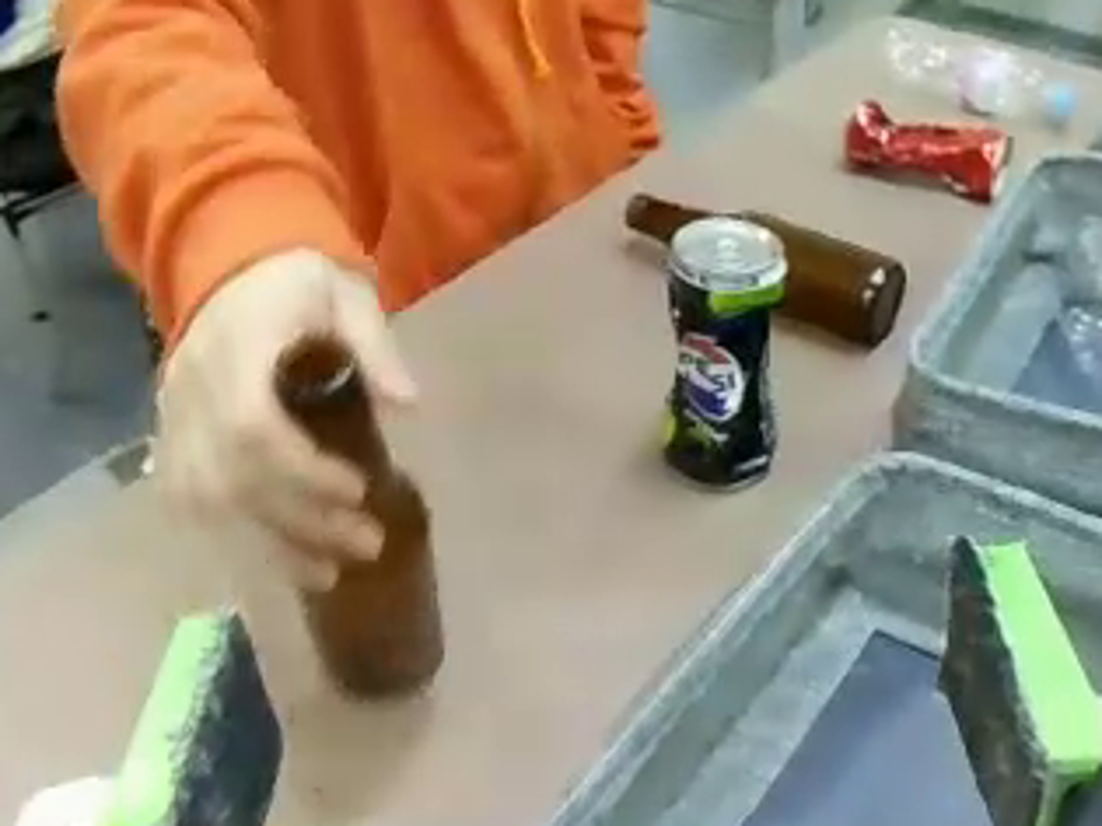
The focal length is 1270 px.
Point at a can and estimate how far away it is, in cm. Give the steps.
Location: (729, 264)
Edge pixels: (722, 488), (728, 219)
Apparent size = √((728 - 722)² + (488 - 219)²) = 269 px
Real size ≈ 13.8 cm
Depth = focal length × real size / apparent size = 1270 × 13.8 / 269 = 65.2 cm
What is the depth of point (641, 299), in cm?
80.2
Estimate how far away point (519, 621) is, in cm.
56.9
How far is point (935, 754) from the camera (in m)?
0.49
